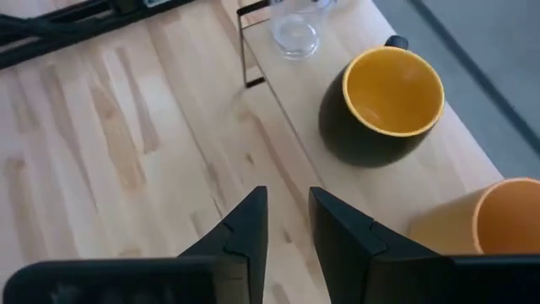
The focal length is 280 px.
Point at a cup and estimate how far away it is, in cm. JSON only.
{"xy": [383, 100], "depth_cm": 28.6}
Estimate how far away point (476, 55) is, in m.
1.43
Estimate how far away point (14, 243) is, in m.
0.43
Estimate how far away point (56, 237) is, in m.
0.43
